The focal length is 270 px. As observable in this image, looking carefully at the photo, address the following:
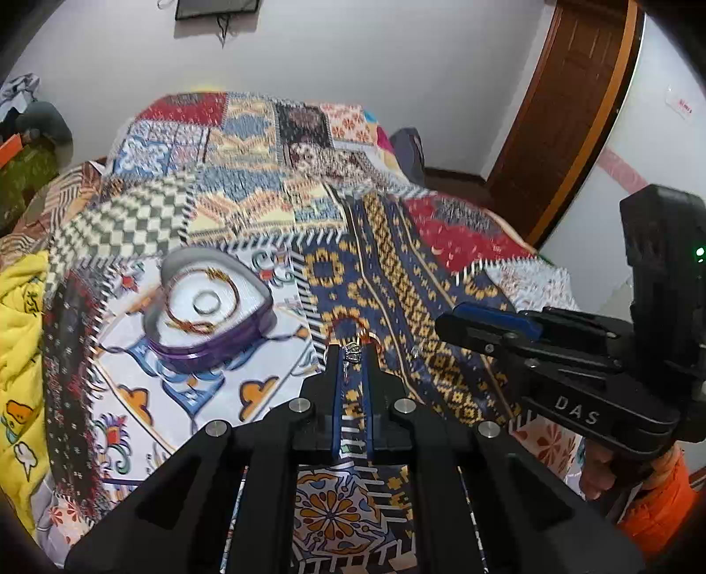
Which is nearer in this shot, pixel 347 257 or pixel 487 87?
pixel 347 257

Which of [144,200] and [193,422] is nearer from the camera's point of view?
[193,422]

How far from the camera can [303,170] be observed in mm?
524

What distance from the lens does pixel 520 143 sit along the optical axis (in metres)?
1.52

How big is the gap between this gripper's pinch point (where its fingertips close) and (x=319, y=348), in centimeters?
7.9

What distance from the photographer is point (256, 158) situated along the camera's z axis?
1.672 ft

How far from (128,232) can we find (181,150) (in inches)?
14.57

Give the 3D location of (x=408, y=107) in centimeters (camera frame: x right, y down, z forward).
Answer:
(33.6, -109.0, 139.6)

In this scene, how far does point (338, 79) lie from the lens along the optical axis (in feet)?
3.75

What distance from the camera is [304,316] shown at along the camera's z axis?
0.725ft

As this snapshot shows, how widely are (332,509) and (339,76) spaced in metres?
1.60

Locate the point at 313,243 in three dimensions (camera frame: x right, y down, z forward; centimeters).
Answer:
(-4.0, -4.1, 26.5)

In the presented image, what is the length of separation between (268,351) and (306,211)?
0.16m

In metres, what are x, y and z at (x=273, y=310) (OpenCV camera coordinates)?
(-0.067, 0.022, 0.218)

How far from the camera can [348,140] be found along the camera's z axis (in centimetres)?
65.2

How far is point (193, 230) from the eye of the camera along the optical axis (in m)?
0.24

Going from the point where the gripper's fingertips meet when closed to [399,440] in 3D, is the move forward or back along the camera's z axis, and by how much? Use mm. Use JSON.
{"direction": "back", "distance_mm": 65}

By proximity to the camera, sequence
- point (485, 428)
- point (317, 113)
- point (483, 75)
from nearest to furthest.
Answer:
point (485, 428)
point (317, 113)
point (483, 75)

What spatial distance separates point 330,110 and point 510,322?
0.78 m

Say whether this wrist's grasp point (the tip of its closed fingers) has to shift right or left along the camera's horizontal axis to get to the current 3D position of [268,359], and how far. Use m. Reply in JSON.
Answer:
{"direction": "left", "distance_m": 0.063}

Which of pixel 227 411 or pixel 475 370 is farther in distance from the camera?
pixel 475 370

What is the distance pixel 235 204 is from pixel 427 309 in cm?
22.5

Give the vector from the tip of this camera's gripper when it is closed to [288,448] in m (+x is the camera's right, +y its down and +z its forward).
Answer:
(-0.017, 0.008, -0.070)

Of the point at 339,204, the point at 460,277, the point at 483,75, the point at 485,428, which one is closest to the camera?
the point at 485,428

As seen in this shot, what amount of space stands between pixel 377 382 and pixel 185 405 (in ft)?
0.44

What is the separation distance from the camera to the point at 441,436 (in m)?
0.06

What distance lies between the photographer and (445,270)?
27.7 cm
